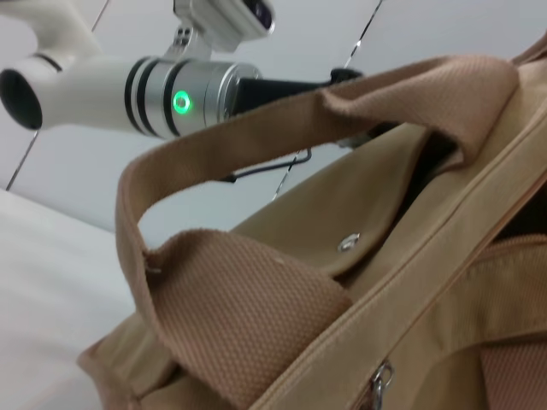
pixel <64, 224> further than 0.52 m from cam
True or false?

True.

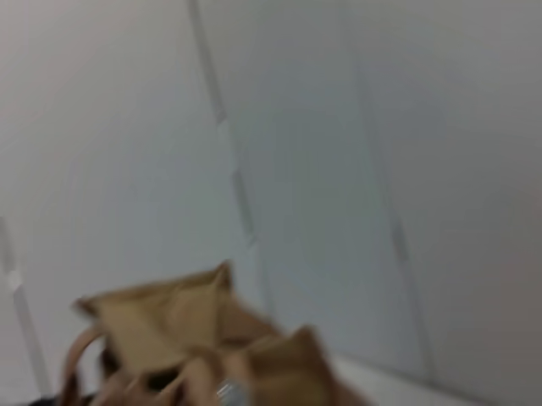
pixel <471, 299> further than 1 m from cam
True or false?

False.

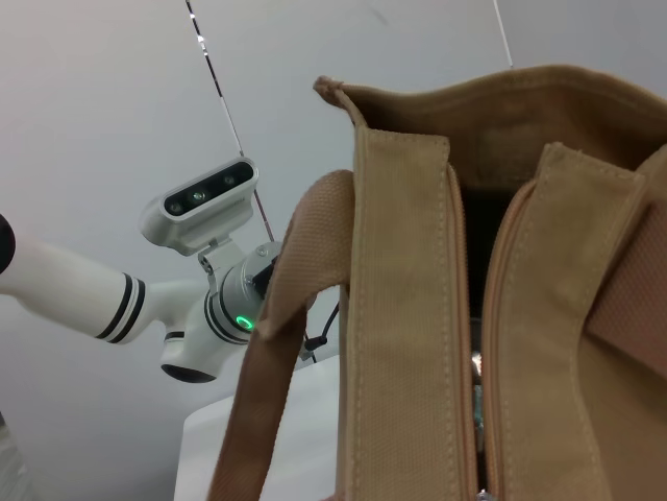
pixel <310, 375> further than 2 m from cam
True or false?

False.

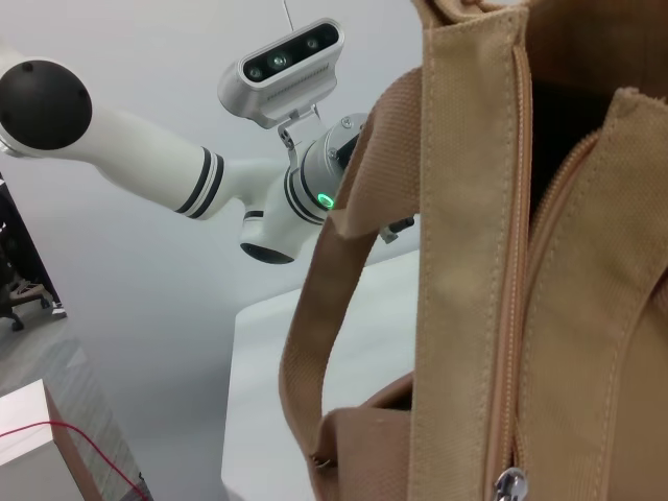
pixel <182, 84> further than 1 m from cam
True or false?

False.

